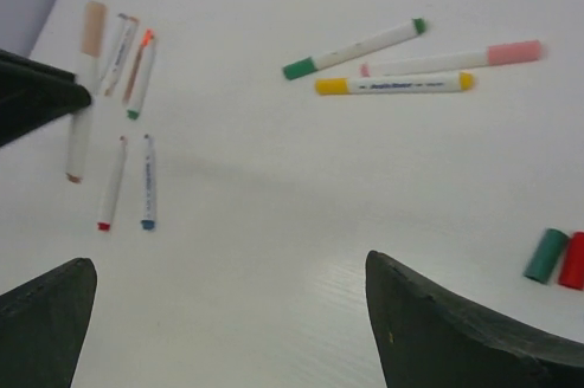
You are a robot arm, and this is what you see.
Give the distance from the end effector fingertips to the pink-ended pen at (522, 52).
roughly 0.269 meters
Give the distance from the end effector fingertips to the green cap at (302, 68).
roughly 0.299 meters
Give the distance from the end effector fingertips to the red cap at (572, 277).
roughly 0.204 meters
